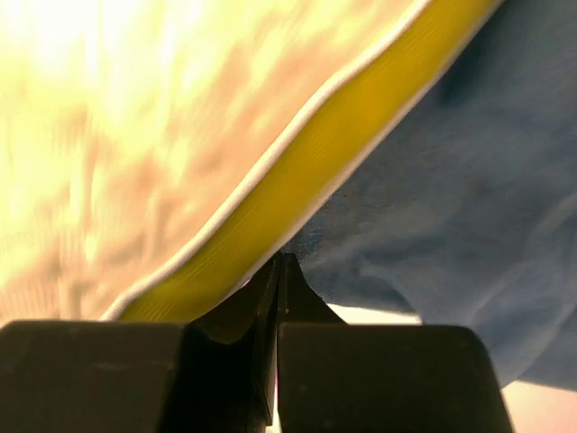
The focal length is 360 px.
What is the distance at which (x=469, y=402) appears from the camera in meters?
0.03

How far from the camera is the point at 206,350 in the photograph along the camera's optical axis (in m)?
0.04

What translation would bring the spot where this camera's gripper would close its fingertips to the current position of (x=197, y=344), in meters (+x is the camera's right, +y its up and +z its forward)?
(-0.005, 0.005, -0.112)

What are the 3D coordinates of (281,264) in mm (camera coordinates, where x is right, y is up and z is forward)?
(-5, -18, 125)

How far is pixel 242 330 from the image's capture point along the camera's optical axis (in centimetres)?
7.0

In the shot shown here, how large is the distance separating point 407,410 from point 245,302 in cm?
6.6

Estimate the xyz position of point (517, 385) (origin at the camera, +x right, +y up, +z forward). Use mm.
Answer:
(147, -114, 232)

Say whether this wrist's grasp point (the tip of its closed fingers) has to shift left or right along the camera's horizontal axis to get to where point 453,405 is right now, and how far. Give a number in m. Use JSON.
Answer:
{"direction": "right", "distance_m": 0.019}

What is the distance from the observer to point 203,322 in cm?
7.8

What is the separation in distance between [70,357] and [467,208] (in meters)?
0.18

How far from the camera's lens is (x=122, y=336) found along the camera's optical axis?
3.3cm

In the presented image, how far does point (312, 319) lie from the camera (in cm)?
7.9

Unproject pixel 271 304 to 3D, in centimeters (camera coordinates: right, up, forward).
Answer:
(-0.6, -2.4, 9.2)

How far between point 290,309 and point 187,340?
0.05 m

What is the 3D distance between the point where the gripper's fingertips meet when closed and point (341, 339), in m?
0.12

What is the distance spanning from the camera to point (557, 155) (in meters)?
0.16

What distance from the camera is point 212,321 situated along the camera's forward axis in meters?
0.08

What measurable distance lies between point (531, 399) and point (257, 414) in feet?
0.79

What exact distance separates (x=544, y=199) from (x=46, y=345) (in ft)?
0.66

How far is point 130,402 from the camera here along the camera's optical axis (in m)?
0.03
